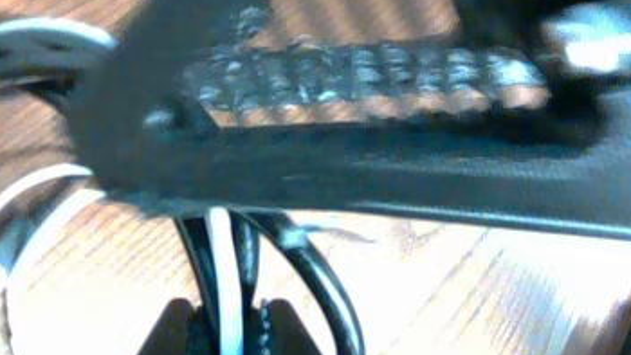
Please determine how far apart point x=438, y=256 and point x=123, y=213 are. Give it in cm. Number only. -> 18.6
I want to know how far point x=139, y=130 is from point x=327, y=170. Give it in cm. Number only. -> 2.3
Answer this for the image: point x=438, y=256 closer to the camera than point x=146, y=143? Return a boolean. -> false
